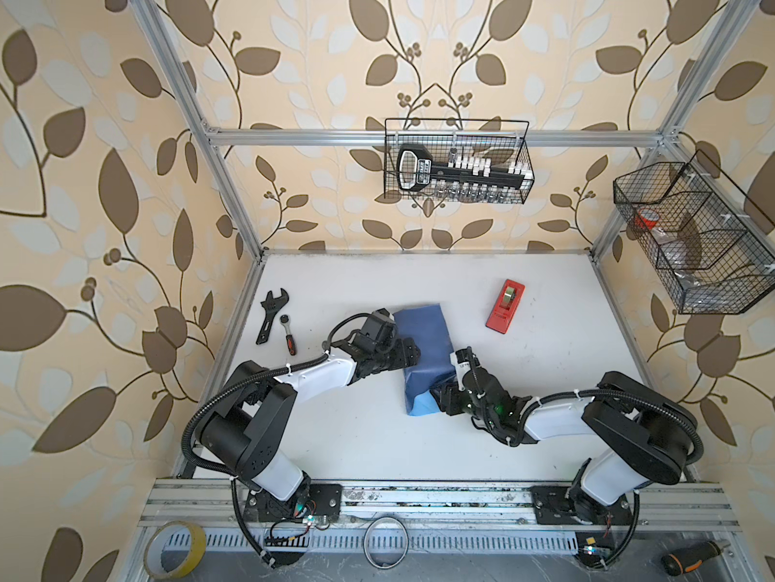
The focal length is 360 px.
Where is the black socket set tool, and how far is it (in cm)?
(417, 169), 85.4 cm
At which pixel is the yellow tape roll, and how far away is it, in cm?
(198, 540), 72.1 cm
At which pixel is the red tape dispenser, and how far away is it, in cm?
(505, 304), 102.5 cm
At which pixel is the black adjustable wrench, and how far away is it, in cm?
(272, 303), 108.3 cm
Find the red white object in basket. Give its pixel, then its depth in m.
(649, 220), 0.821 m
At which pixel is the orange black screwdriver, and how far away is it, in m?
(676, 562), 0.667 m
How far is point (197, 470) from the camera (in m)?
0.807
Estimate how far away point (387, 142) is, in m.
0.921
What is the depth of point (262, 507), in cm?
74.6
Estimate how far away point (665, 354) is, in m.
0.950
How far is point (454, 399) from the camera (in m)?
0.805
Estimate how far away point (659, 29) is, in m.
0.763
